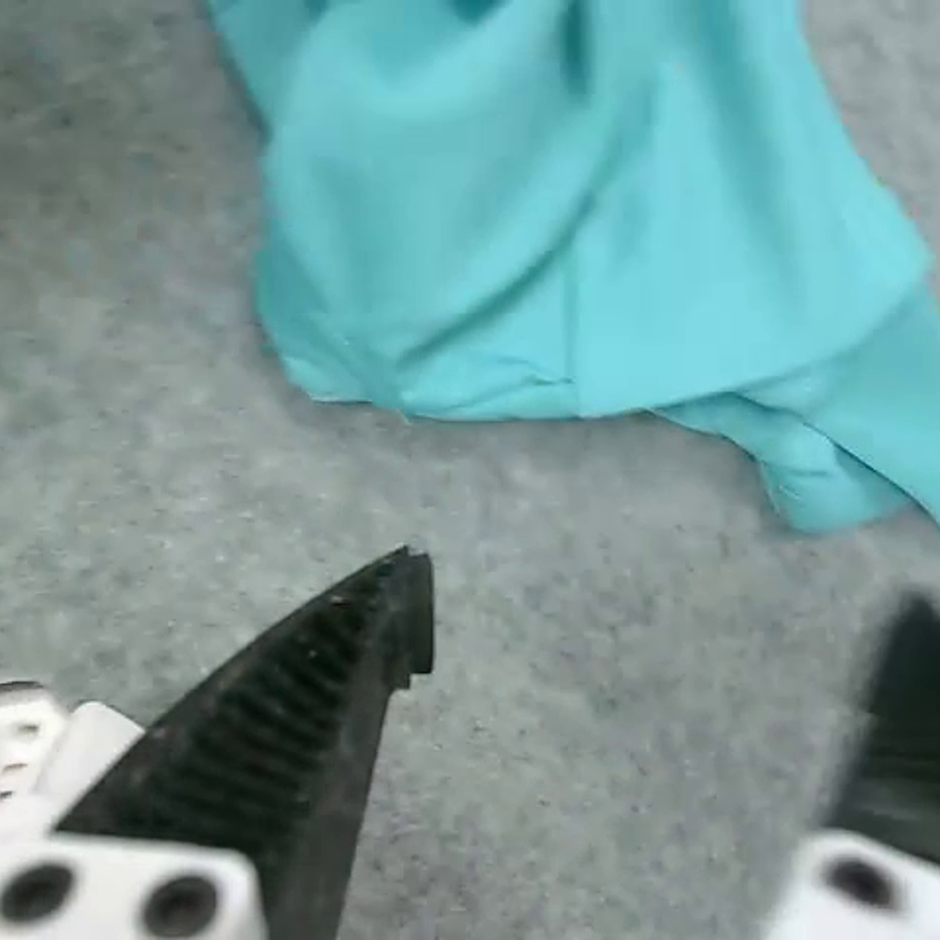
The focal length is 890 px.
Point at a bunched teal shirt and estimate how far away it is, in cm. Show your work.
Position in the image: (594, 216)
Edge pixels: (257, 269), (929, 269)
Apparent size = 929 − 257 = 672 px
Actual size ≈ 17.4 cm
Depth = focal length × actual size ÷ apparent size = 890 × 17.4 ÷ 672 = 23.0 cm
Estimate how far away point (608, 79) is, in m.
0.21
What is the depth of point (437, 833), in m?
0.25
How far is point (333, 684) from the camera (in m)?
0.10
